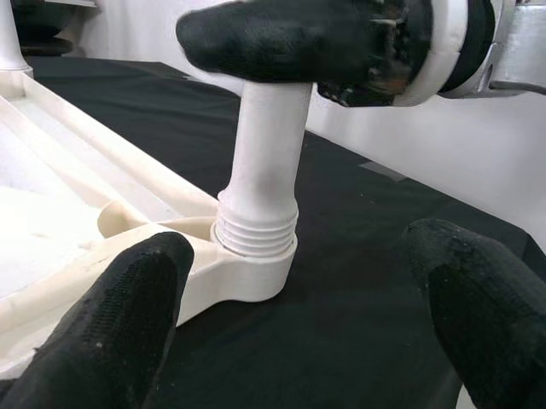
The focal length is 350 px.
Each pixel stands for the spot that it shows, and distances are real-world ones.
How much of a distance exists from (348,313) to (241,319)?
2.64 inches

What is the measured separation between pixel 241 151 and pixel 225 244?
0.05 meters

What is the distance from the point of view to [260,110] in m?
0.15

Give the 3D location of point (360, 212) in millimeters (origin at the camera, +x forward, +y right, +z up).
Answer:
(335, 81, -6)

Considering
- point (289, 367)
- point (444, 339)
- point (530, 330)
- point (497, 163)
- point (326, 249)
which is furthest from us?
point (497, 163)

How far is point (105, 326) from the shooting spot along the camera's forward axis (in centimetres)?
6.0

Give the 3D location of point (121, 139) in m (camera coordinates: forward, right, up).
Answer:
(0.302, -0.137, 0.059)

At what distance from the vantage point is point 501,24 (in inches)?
5.15

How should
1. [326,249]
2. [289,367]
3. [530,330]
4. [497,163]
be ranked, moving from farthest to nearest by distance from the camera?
[497,163]
[326,249]
[289,367]
[530,330]

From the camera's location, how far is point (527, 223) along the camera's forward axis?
37.8cm

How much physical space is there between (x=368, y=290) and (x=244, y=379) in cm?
10.7

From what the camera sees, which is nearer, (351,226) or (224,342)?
(224,342)

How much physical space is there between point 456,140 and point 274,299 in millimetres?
318

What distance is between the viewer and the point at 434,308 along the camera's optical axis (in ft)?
0.27

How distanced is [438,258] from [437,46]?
0.269 ft

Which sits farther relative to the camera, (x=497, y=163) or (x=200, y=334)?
(x=497, y=163)

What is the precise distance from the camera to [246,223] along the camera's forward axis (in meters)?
0.18

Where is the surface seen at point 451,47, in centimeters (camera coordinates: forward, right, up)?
(12.3, 6.3, 5.7)

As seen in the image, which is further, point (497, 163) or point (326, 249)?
point (497, 163)

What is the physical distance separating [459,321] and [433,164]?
0.40 meters

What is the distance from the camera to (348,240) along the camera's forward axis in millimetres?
284

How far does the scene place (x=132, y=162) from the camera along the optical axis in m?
0.29

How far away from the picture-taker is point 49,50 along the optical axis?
0.90m
